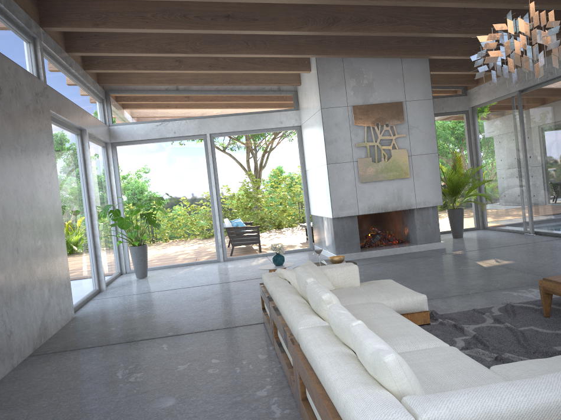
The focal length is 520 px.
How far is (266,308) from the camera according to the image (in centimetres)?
500

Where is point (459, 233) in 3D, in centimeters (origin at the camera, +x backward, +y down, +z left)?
(-1053, 48, -361)

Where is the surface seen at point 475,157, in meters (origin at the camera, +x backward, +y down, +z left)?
(-11.62, -1.18, -4.34)

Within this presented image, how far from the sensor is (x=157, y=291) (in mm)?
8132

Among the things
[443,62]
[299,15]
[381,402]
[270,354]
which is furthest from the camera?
[443,62]

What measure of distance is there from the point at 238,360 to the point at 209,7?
4.83 metres

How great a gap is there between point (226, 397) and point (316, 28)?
17.5 ft

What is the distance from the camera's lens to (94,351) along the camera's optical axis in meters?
5.01

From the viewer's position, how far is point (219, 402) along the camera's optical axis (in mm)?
3430

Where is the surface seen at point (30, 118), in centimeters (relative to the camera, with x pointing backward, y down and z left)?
(-594, -104, 282)

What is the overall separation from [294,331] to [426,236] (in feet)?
22.3

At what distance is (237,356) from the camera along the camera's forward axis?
437 cm

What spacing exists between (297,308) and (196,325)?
2414 mm

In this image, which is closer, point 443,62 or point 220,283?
point 220,283

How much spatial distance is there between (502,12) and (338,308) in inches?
253

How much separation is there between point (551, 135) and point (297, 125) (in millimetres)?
4847

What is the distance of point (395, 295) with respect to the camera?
4656mm

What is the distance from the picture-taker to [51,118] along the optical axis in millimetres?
7026

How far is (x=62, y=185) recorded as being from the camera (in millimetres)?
7380

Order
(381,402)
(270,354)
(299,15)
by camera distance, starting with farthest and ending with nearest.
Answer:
(299,15)
(270,354)
(381,402)

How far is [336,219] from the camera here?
9250mm

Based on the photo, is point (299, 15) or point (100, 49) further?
point (100, 49)

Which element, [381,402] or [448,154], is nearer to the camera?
[381,402]
